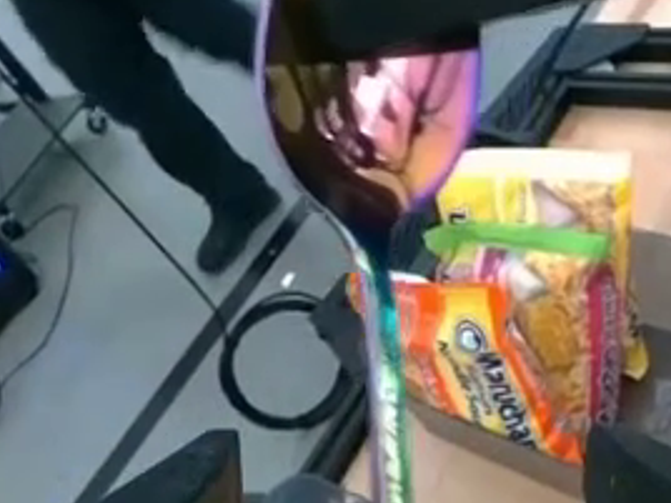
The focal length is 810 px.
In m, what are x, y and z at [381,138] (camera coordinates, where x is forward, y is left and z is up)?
(0.119, -0.007, 0.016)

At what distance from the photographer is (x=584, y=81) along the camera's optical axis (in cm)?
66.6

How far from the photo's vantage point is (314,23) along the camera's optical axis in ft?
0.39

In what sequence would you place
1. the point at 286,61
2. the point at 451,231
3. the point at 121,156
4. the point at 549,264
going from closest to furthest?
the point at 286,61, the point at 549,264, the point at 451,231, the point at 121,156

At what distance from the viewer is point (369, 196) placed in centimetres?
11.6

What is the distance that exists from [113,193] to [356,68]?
264.8 cm

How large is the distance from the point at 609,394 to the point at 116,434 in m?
1.64

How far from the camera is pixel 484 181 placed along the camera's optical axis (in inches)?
18.93

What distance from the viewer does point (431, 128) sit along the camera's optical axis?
0.12 meters

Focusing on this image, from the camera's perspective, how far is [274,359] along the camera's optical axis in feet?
5.93

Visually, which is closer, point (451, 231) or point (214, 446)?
point (214, 446)

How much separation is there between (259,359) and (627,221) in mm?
1455

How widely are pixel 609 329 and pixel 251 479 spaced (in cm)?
130.7

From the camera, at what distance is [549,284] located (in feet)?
1.40

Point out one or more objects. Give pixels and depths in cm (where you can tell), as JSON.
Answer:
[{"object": "iridescent spoon", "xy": [376, 91], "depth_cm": 12.0}, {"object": "noodle packs", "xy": [519, 316]}]

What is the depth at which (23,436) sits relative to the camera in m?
2.05

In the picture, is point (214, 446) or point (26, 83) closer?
point (214, 446)

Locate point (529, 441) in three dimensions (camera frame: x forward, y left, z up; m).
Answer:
(0.430, -0.104, -0.102)
